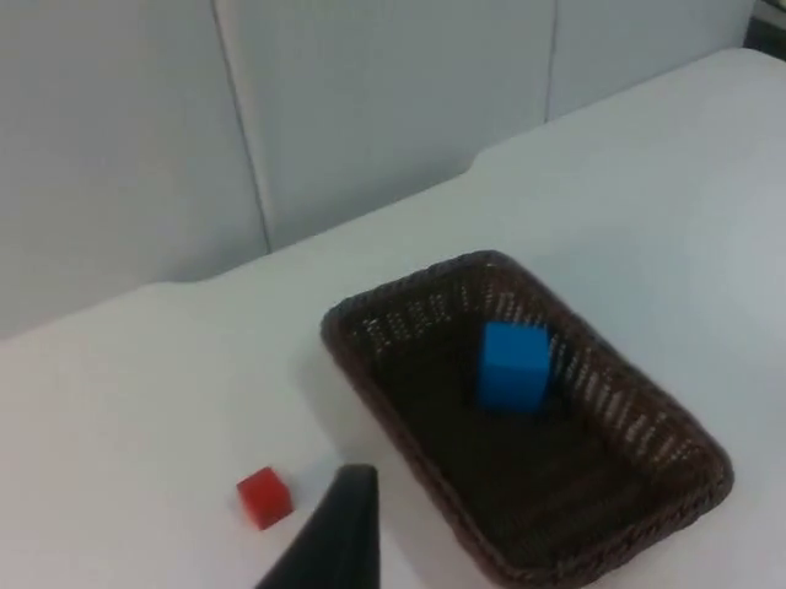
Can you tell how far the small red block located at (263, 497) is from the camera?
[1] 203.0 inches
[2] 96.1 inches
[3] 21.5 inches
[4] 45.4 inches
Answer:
[3]
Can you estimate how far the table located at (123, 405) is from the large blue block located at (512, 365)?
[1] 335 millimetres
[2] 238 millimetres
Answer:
[1]
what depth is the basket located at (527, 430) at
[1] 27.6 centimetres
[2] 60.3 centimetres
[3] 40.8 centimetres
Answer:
[2]
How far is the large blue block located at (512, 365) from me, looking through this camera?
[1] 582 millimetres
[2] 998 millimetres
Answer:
[1]
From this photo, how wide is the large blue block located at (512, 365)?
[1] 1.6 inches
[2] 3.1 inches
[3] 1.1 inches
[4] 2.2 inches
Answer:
[4]
